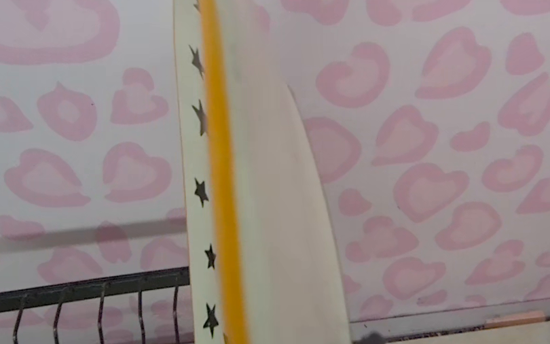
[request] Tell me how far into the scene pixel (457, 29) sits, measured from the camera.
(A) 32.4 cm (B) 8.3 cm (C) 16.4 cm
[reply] A
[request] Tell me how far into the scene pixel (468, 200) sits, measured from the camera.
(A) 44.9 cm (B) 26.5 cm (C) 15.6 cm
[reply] A
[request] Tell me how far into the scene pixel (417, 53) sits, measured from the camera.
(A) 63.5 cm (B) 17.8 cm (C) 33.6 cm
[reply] C
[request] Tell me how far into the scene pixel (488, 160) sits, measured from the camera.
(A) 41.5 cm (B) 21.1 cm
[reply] A
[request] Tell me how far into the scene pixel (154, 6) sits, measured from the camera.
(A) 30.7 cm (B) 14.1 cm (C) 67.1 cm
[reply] A
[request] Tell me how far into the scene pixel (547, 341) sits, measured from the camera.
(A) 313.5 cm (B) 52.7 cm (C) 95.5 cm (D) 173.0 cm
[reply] B
